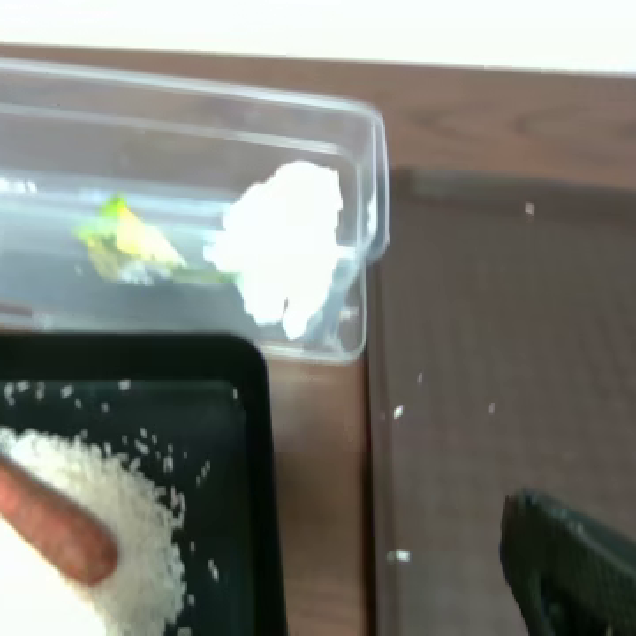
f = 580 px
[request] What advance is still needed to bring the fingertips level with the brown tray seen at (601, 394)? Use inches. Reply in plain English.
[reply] The axial distance from the jaws to the brown tray seen at (601, 394) is 9.0 in.
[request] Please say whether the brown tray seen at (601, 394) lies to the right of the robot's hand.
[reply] Yep.
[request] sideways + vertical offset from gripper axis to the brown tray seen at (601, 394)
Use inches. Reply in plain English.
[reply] To line the gripper up with the brown tray seen at (601, 394) in its own frame, it should move 9.1 in to the right and 5.0 in down.
